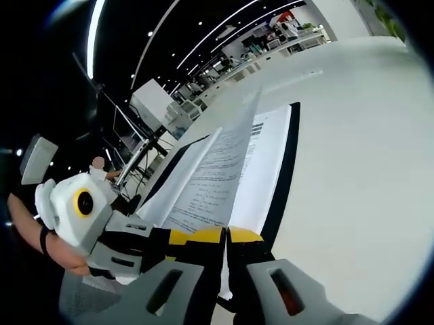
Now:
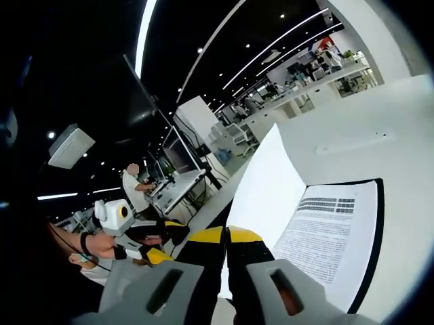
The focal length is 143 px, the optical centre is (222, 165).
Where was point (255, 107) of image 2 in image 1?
[210, 82]
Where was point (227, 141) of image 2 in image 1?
[183, 119]
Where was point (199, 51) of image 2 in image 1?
[149, 34]
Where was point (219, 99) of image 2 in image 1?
[174, 79]
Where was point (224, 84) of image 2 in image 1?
[178, 63]
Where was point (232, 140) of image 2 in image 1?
[187, 116]
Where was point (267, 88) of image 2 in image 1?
[222, 63]
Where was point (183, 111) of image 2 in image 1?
[138, 97]
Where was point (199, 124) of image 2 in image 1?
[154, 106]
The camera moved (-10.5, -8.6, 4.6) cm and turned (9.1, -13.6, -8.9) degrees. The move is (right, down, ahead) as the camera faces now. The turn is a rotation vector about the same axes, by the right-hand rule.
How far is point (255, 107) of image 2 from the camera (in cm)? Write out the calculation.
In image 1: (210, 82)
Lens distortion: too large to triangulate
Depth by eye ≈ 453.0 cm
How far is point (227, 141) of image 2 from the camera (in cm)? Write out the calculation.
In image 1: (183, 119)
Lens distortion: small
Corrected for the turn = (183, 119) rotated by (-9.1, 13.6, 8.9) degrees = (224, 141)
Disparity in x = 224 - 227 = -3 px, too small to triangulate
Depth by eye ≈ 389.8 cm
